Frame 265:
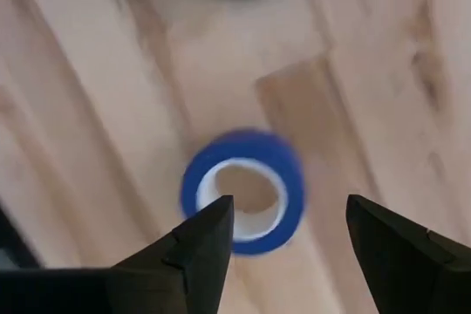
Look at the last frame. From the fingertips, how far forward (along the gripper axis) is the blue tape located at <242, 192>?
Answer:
2.4 in
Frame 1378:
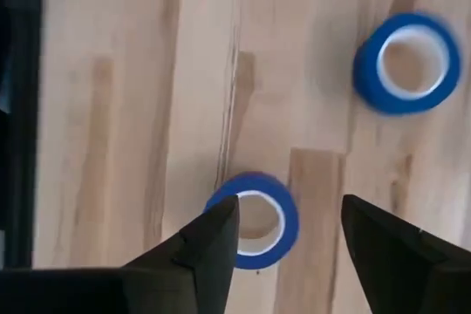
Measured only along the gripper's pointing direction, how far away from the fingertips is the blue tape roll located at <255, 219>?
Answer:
3.3 in
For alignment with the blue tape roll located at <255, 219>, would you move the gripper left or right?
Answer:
left
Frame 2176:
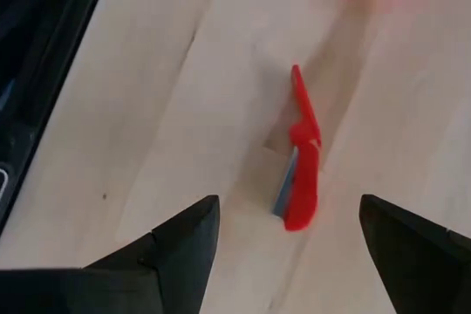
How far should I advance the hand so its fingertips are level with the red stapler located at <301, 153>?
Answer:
0.9 in
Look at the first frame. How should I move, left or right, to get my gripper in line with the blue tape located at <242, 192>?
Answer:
left
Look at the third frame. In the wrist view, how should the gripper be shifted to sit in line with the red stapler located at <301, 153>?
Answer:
right 0.2 in; up 0.5 in
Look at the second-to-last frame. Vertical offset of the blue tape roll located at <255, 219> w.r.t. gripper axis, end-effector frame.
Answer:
down 2.4 in
